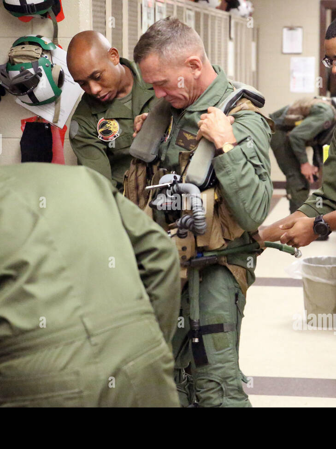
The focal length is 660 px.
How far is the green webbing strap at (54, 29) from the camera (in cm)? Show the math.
Edges: (51, 9), (56, 45)
Actual size ≈ 18.2 cm
Apparent size = √((56 − 51)² + (45 − 9)²) = 36 px
Depth = focal length × actual size ÷ apparent size = 660 × 18.2 ÷ 36 = 333.7 cm
